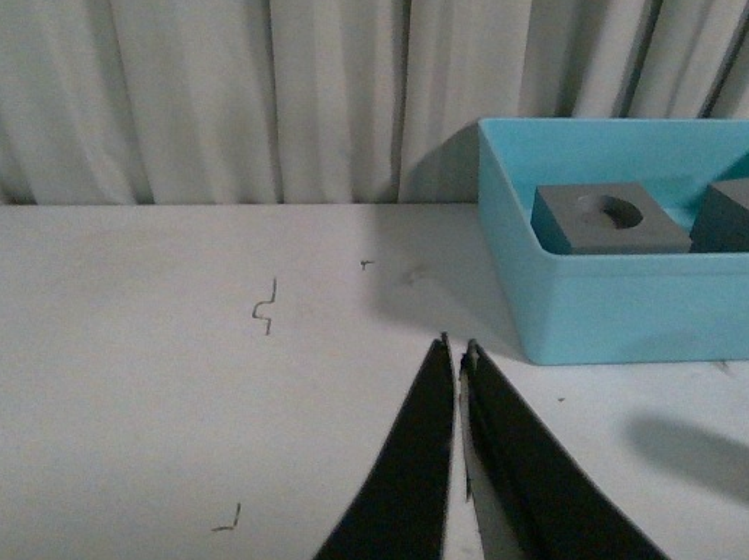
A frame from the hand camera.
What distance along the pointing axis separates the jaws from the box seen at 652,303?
approximately 23.0 centimeters

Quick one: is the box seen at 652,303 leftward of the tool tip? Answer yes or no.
no

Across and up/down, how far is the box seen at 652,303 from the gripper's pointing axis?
right: 16.7 centimeters; down: 17.0 centimeters

